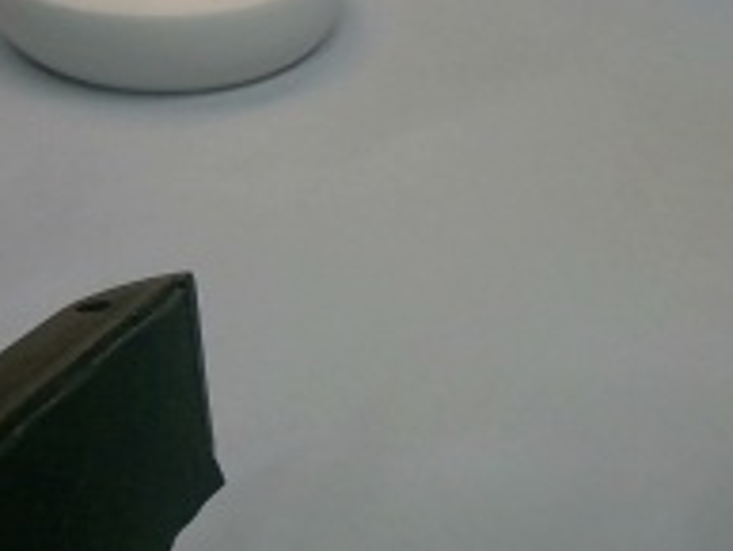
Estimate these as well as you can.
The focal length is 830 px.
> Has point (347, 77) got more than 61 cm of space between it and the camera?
Nope
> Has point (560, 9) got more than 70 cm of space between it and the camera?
Nope
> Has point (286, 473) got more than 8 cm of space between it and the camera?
Yep
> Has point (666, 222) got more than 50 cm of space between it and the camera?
Nope
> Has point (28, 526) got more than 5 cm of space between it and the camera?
Yep
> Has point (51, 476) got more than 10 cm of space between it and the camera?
Nope
